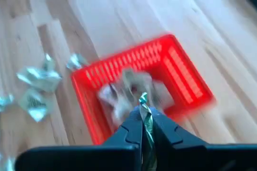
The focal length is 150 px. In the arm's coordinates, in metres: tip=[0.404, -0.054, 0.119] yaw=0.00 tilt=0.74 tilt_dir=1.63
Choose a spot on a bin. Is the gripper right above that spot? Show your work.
Bin: at (168, 71)
Spot straight below the gripper: (143, 130)
Error right in the picture ~ 0.042 m
Error up in the picture ~ 0.089 m
Picture right, in the arm's axes = (cos(yaw), sin(yaw)) = (cos(0.00), sin(0.00)) = (1.000, 0.000)
Picture up, in the arm's axes = (-sin(yaw), cos(yaw)) = (0.000, 1.000)
Move = error right * picture right + error up * picture up = 0.042 * (1.000, 0.000) + 0.089 * (0.000, 1.000) = (0.042, 0.089) m
Target = tip + move = (0.404, -0.054) + (0.042, 0.089) = (0.446, 0.035) m
Distance to move = sqrt(0.042**2 + 0.089**2) = 0.098 m
Lined up (within 0.02 m)? 0.098 >= 0.02, so no
